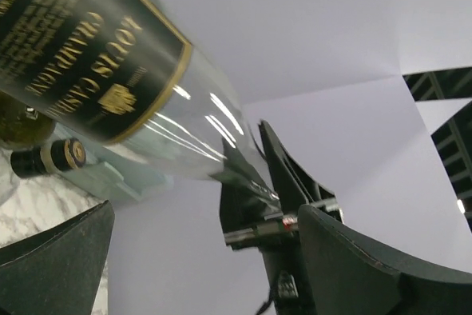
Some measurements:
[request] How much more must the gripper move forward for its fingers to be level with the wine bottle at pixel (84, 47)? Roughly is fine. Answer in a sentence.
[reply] Depth-wise, along the approach, the wine bottle at pixel (84, 47) lies in front of the fingers by 0.04 metres.
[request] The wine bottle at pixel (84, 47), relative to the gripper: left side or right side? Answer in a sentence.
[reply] Aligning the TCP with the wine bottle at pixel (84, 47) requires a shift to the left.
